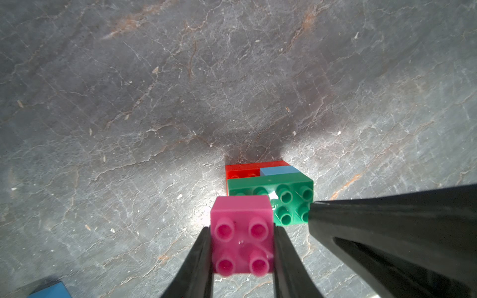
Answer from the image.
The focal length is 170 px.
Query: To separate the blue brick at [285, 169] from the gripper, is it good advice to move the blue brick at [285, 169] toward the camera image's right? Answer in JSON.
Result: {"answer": "yes"}
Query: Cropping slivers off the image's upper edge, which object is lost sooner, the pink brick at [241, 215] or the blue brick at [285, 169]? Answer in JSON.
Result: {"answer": "the blue brick"}
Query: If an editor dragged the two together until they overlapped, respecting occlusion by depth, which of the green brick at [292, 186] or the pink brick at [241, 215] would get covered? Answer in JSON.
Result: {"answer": "the green brick"}
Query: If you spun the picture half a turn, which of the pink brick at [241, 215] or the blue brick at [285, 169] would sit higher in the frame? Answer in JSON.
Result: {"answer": "the pink brick"}
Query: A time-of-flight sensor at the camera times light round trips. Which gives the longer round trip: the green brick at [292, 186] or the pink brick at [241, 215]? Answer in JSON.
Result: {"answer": "the green brick"}
